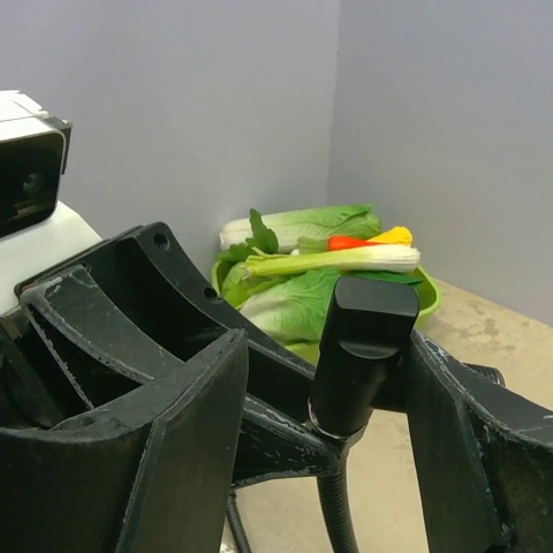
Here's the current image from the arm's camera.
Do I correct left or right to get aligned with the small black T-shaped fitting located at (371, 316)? Right.
